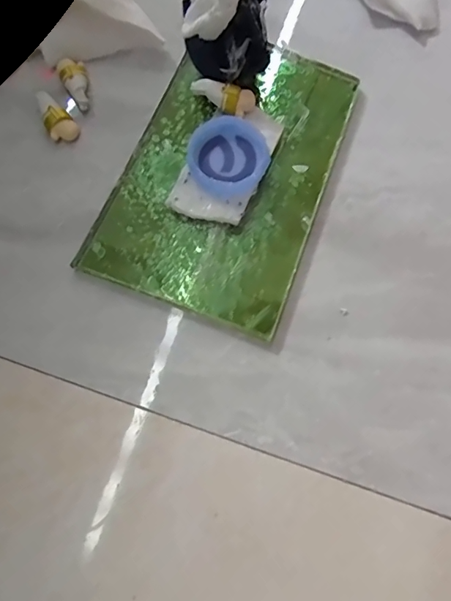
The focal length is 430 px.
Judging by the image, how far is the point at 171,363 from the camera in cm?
13.8

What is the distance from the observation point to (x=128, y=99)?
0.160 metres

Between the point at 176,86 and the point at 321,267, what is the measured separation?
84mm

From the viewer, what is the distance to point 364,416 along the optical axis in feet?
0.442

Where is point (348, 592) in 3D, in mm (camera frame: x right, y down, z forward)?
(35, 83, 123)

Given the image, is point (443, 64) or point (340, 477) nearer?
point (340, 477)

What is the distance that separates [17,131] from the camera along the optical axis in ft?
0.516

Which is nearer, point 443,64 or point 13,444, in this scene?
point 13,444

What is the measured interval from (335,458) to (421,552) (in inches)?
1.36

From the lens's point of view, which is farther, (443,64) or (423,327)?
(443,64)

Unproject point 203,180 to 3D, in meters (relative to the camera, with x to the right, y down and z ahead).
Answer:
(-0.007, -0.040, 0.144)

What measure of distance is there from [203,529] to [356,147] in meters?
0.136

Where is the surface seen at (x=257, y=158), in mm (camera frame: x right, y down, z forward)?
(11, -48, 145)

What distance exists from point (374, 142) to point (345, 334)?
71mm

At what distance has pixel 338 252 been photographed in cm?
14.6

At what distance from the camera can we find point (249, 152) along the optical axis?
14.7cm

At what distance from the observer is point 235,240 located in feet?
0.469

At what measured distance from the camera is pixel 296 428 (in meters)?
0.134

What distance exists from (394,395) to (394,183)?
0.073 m

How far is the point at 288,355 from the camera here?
0.456ft
